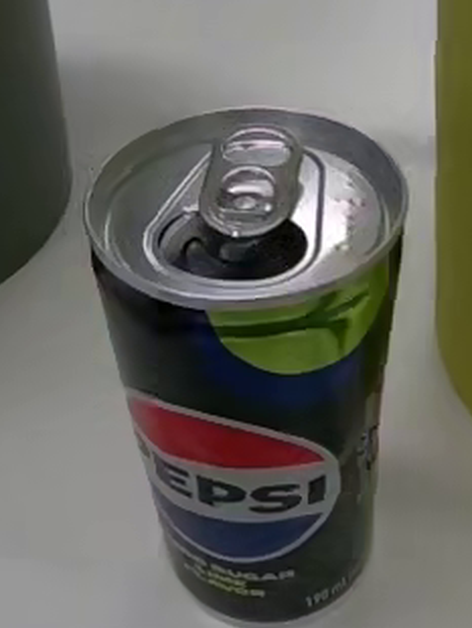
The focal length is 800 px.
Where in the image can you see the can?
(250, 361)

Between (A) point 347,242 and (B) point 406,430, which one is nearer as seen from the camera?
(A) point 347,242

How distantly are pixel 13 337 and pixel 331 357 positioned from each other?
6.28 inches

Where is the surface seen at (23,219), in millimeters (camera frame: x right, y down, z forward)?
(-73, -33, 276)

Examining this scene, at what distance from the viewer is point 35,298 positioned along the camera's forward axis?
270mm

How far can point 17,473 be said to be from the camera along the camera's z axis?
0.22 m

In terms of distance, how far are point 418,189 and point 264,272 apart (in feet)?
0.64

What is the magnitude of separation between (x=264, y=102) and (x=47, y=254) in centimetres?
12.4

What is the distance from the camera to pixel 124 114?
1.151ft

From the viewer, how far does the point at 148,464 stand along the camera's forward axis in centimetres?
15.7

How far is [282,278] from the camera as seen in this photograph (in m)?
0.12

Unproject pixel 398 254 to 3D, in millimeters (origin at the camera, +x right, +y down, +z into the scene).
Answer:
(26, -9, 125)

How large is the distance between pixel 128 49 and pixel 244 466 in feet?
1.01

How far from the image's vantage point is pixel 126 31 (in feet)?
1.34

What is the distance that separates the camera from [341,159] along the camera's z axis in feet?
0.43

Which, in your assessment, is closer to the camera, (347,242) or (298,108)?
(347,242)

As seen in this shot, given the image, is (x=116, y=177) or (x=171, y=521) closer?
(x=116, y=177)

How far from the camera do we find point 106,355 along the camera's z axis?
24.8 cm
